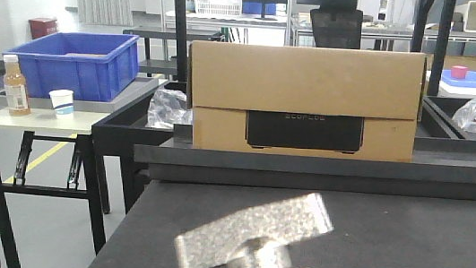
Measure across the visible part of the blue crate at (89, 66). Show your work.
Actual size: about 41.6 cm
Edge pixels: (20, 64), (138, 69)
Size in pixels = sqrt((138 - 20)^2 + (69 - 64)^2) = 118 px
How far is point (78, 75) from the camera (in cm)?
141.6
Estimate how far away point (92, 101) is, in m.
1.428
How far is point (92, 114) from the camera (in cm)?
141.0
